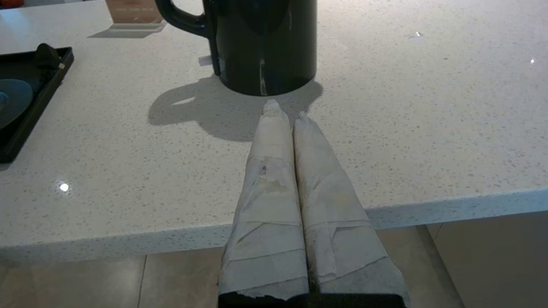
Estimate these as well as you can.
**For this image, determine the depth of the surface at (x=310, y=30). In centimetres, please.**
41.4 cm

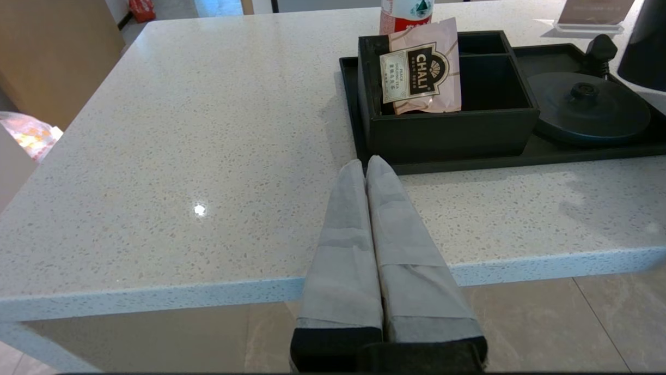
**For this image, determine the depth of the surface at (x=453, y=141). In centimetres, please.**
35.7 cm

